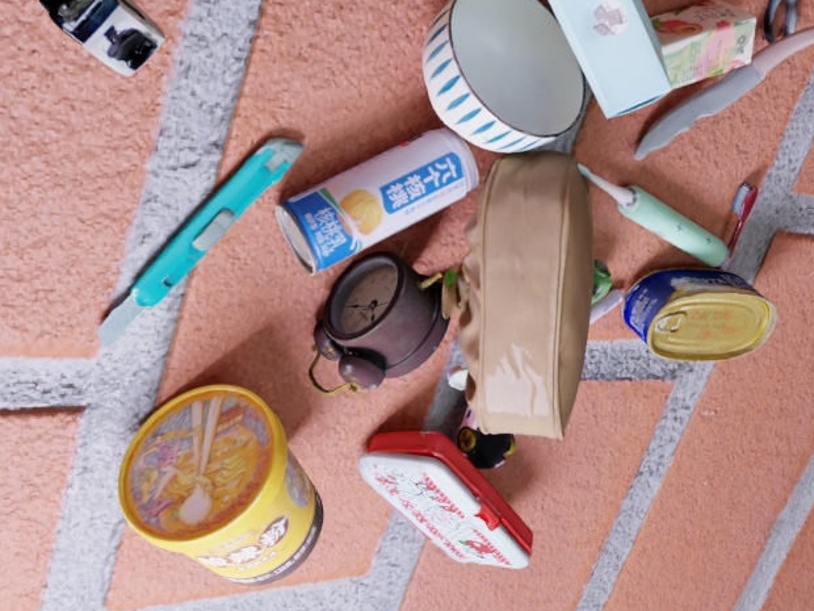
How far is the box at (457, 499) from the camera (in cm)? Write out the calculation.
Endpoints: (379, 433), (525, 568)
Physical size ~ 16.8 cm
Apparent size = sqrt((525 - 379)**2 + (568 - 433)**2) = 199 px
Focal length ~ 1200 px
Distance from the camera = focal length * physical size / apparent size = 1200 * 16.8 / 199 = 101.3 cm
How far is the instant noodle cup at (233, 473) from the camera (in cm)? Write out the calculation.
Endpoints: (117, 494), (318, 494)
Physical size ~ 14.2 cm
Apparent size = 318 - 117 = 201 px
Distance from the camera = focal length * physical size / apparent size = 1200 * 14.2 / 201 = 84.8 cm
